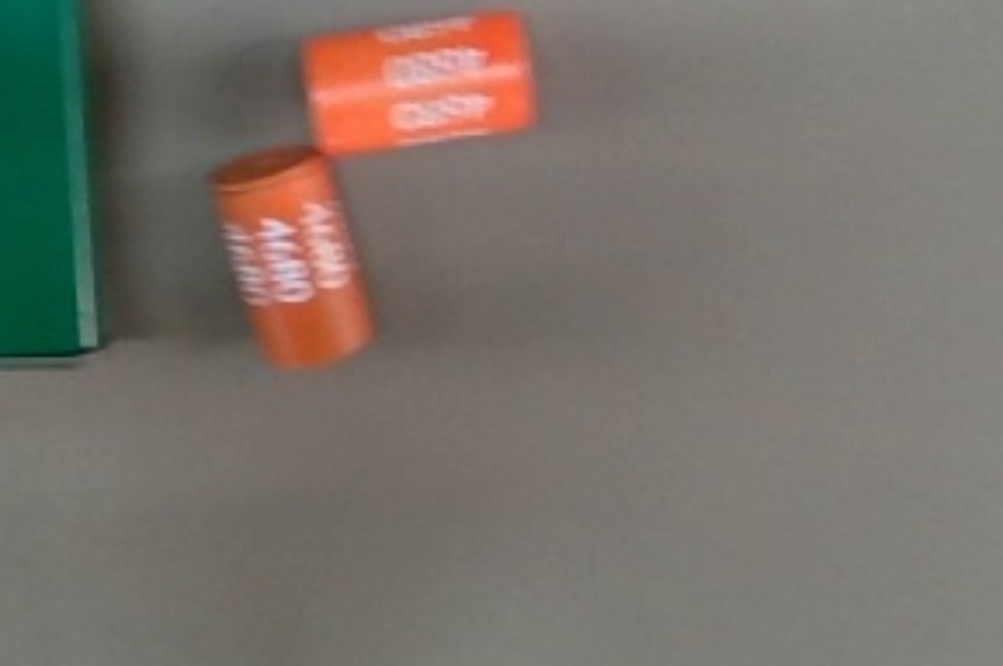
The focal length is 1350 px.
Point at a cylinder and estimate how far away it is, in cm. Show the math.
Pixel: (289, 237)
Edge pixels: (262, 150), (325, 367)
Size in pixels = √((325 - 262)² + (367 - 150)²) = 226 px
Actual size ≈ 8.9 cm
Distance = focal length × actual size / size in pixels = 1350 × 8.9 / 226 = 53.2 cm
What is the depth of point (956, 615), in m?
0.625
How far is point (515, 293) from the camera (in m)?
0.566
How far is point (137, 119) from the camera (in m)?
0.537
